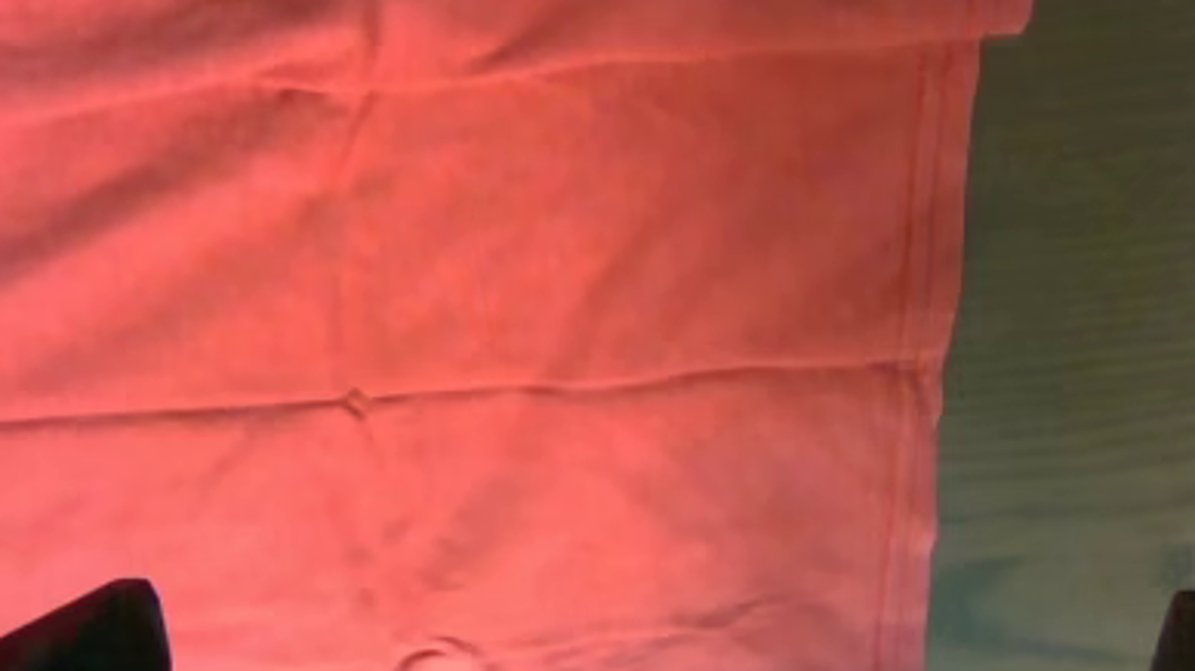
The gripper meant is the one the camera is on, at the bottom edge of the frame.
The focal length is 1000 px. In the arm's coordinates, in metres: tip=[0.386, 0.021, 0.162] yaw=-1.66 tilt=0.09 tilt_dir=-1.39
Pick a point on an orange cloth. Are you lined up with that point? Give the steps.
Orange cloth: at (331, 118)
Going straight down, the gripper lands at: (606, 168)
Error right in the picture ~ -0.068 m
Error up in the picture ~ 0.014 m
Picture right, in the arm's axes = (cos(yaw), sin(yaw)) = (cos(-1.66), sin(-1.66)) = (-0.089, -0.996)
Picture up, in the arm's axes = (-sin(yaw), cos(yaw)) = (0.996, -0.089)
Move = error right * picture right + error up * picture up = -0.068 * (-0.089, -0.996) + 0.014 * (0.996, -0.089) = (0.020, 0.066) m
Goal = tip + move = (0.386, 0.021) + (0.020, 0.066) = (0.406, 0.087) m
Length of the move = sqrt(0.020**2 + 0.066**2) = 0.069 m
Lined up (within 0.02 m)? 0.069 >= 0.02, so no
